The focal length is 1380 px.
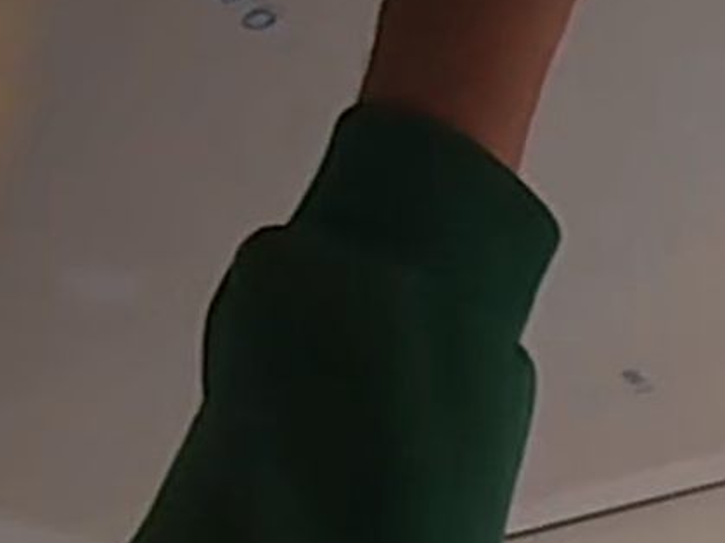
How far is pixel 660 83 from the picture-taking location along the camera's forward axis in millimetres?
969

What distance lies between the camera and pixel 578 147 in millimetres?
984

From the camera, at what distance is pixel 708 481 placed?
45.79 inches

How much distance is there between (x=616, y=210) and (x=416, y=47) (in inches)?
25.78

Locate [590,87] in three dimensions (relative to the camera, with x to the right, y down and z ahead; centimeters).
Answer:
(15.5, -12.6, 96.0)

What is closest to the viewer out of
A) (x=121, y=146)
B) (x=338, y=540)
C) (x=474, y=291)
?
(x=338, y=540)

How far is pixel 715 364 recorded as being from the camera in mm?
1080

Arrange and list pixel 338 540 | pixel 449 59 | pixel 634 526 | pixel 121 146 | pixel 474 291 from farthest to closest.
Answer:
pixel 634 526 > pixel 121 146 > pixel 449 59 > pixel 474 291 > pixel 338 540

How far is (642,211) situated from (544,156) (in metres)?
0.10

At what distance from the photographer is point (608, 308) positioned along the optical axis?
1.05 meters

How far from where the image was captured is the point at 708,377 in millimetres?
1084

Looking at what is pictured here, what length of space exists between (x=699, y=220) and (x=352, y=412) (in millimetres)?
755

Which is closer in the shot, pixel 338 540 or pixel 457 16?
pixel 338 540

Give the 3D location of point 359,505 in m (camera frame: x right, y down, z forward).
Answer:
(-0.001, 0.052, 0.314)

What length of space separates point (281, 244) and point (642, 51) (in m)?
0.65

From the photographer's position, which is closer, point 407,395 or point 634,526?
point 407,395

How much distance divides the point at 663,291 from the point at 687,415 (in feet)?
0.35

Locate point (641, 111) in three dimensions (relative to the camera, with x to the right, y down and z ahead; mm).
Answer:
(192, -112, 979)

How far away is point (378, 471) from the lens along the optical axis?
0.32 meters

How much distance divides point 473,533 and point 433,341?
0.150 ft

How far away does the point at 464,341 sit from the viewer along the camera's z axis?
1.104 ft

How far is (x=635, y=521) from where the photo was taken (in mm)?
1138

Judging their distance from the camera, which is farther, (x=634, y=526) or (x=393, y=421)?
(x=634, y=526)
